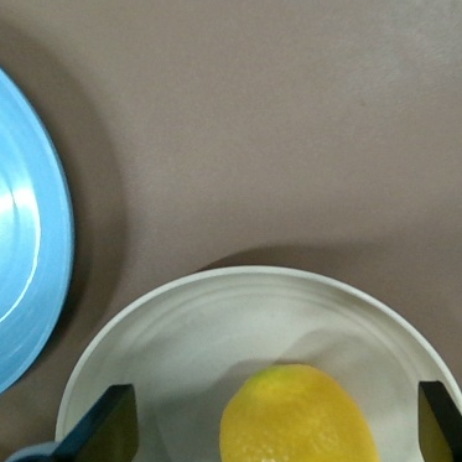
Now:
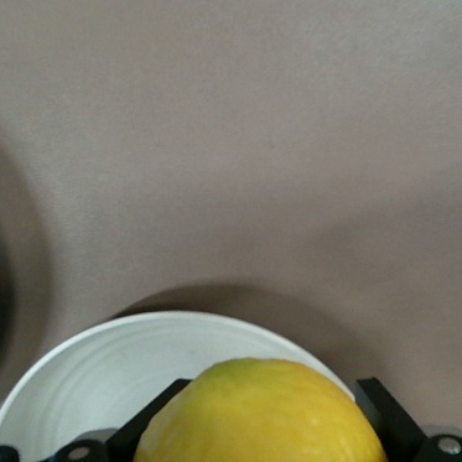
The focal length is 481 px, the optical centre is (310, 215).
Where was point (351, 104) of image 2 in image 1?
[444, 66]
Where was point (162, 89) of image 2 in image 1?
[254, 44]
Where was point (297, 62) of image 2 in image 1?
[392, 21]
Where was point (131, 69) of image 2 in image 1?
[224, 23]
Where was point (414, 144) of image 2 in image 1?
out of view
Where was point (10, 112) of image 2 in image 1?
[98, 61]
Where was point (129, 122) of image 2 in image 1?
[217, 76]
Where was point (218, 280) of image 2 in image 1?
[297, 243]
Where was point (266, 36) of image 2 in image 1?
out of view
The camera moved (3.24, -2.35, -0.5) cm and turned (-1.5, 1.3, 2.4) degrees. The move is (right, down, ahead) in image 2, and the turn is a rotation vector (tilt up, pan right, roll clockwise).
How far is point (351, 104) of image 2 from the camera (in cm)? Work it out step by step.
Match in image 1: (444, 66)
Lens distortion: small
Corrected for the turn = (444, 66) rotated by (1.5, -1.3, -2.4) degrees = (427, 48)
Parallax in x = 427 - 351 = 76 px
Pixels from centre = 427 - 310 = 117 px
Depth = (focal length × move right - pixels from centre × move ahead) / parallax = (481 × 3.24 - 117 × (-0.5)) / 76 = (1558.44 - (-58.5)) / 76 = 1616.94 / 76 = 21.3 cm
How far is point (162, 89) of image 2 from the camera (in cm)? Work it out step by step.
Match in image 1: (254, 44)
Lens distortion: small
Corrected for the turn = (254, 44) rotated by (1.5, -1.3, -2.4) degrees = (235, 32)
Parallax in x = 235 - 162 = 73 px
Pixels from centre = 235 - 310 = -75 px
Depth = (focal length × move right - pixels from centre × move ahead) / parallax = (481 × 3.24 - (-75) × (-0.5)) / 73 = (1558.44 - 37.5) / 73 = 1520.94 / 73 = 20.8 cm
